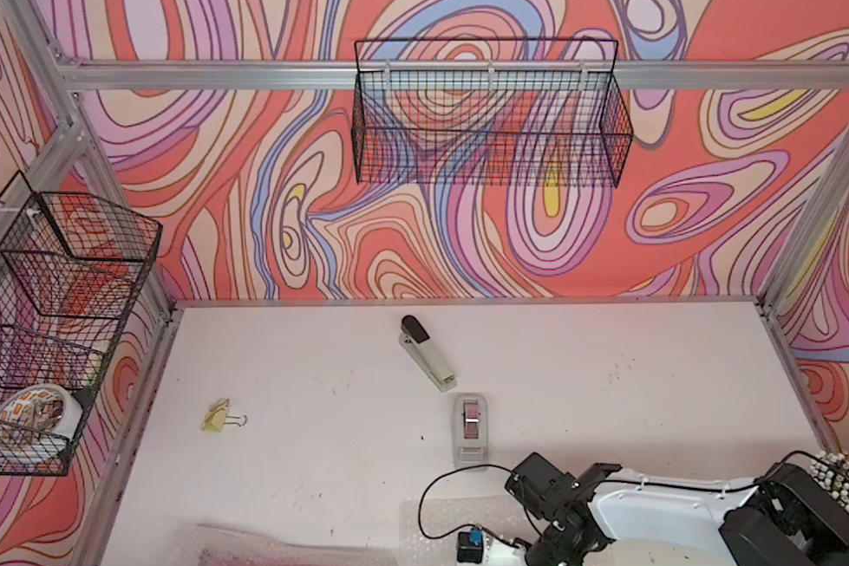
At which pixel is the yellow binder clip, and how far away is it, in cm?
(218, 416), 104.0 cm
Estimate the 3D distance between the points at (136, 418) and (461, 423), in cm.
56.6
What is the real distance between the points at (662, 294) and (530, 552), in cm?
68.0
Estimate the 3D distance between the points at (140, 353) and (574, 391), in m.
0.802
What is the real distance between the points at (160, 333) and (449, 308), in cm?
56.8
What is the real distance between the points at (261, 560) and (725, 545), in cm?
58.7
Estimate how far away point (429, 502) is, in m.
0.761
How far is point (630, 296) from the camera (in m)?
1.262
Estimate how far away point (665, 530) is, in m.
0.594
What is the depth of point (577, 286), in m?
1.249
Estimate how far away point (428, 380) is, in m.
1.111
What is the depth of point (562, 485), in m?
0.761
